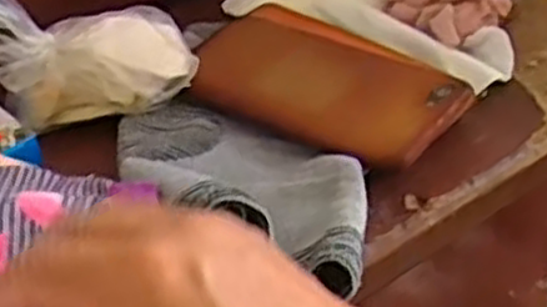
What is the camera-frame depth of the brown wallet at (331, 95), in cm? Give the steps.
Edge pixels: (206, 40), (443, 133)
True size parallel to the image plane ≈ 13.6 cm
Size in pixels = √((443 - 206)² + (133 - 40)²) = 255 px
Focal length ≈ 910 px
Depth = focal length × true size / size in pixels = 910 × 13.6 / 255 = 48.5 cm
